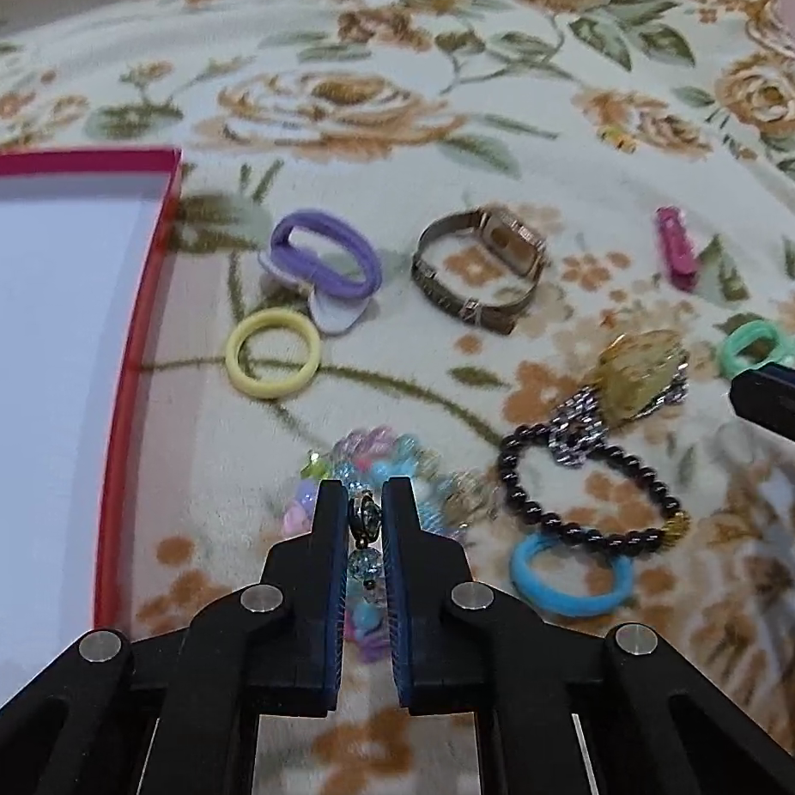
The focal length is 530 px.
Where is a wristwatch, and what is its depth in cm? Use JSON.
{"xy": [500, 231], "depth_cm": 26.0}
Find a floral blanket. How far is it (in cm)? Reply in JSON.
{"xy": [391, 3], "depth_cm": 45.1}
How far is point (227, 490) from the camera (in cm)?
16.8
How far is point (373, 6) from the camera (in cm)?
43.9
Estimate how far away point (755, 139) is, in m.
0.47
